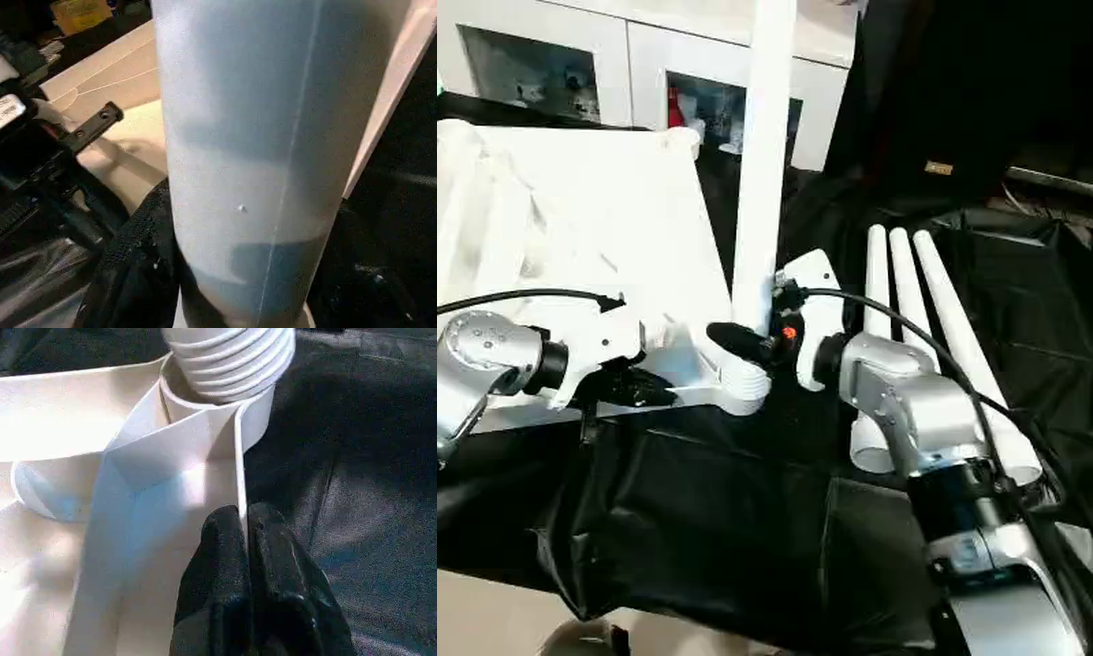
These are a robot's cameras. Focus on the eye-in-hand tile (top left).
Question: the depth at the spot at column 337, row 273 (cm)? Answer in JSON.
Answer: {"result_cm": 6.7}

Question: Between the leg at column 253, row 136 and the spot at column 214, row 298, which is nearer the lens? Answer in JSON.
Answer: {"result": "leg at column 253, row 136"}

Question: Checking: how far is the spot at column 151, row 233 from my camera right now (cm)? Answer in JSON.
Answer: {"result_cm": 6.8}

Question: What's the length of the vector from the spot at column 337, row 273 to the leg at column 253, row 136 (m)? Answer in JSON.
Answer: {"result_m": 0.045}

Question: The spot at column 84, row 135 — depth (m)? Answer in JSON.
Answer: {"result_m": 0.196}

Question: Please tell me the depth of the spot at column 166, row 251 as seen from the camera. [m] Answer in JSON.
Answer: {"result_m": 0.069}

